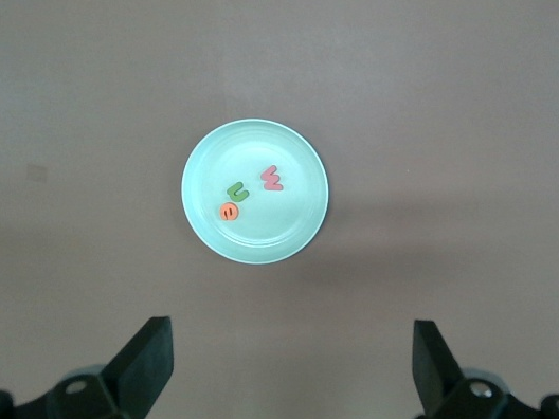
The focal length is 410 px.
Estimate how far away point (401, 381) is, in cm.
60.7
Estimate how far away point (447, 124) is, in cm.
55.8
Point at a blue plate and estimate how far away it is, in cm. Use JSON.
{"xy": [253, 178], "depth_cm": 57.0}
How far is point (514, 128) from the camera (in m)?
0.556
